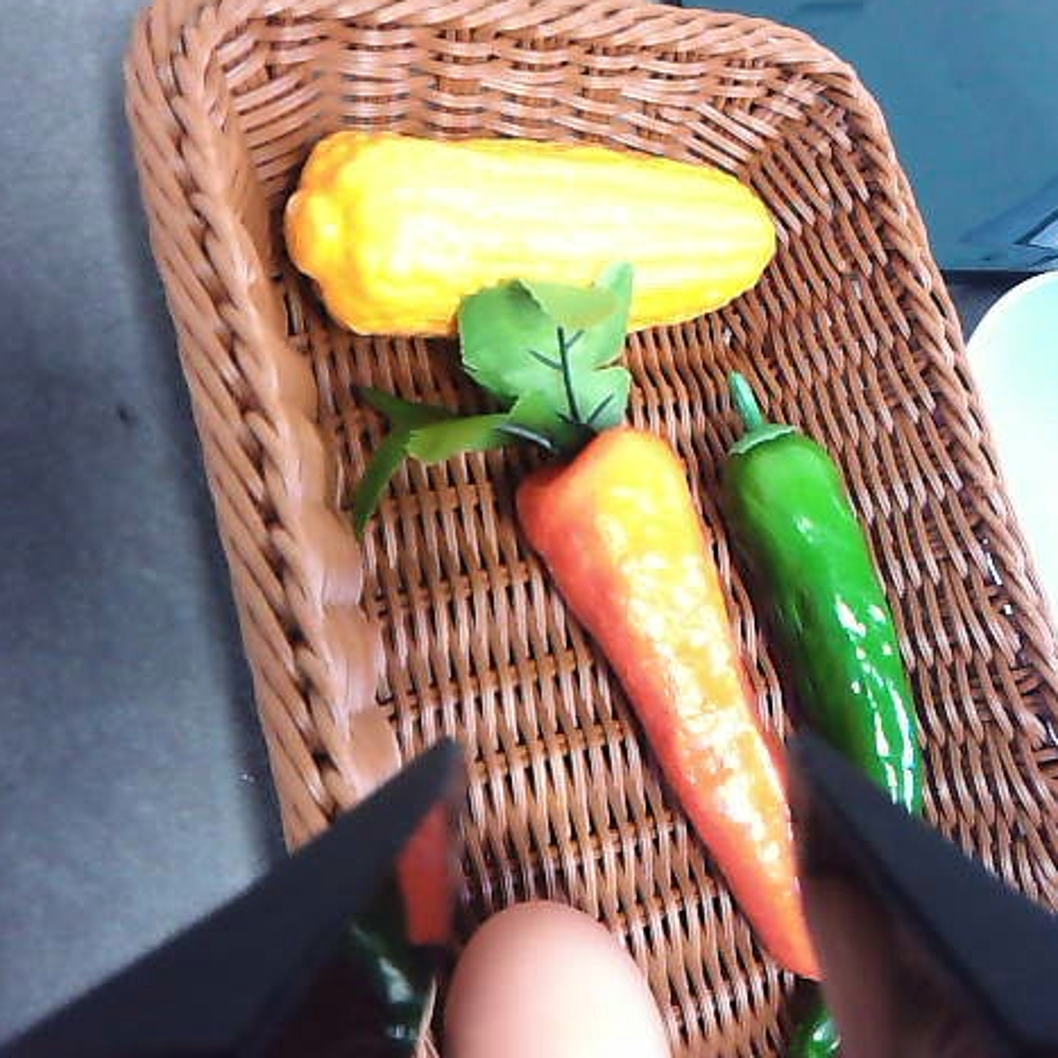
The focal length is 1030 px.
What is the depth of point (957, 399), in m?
0.276
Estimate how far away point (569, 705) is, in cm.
25.7
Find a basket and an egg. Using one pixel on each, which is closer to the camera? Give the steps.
Basket: pixel (420, 633), depth ≈ 24.3 cm
Egg: pixel (547, 984), depth ≈ 20.5 cm
Comparison: 20.5 < 24.3
Closer: egg
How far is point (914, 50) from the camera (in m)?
0.408
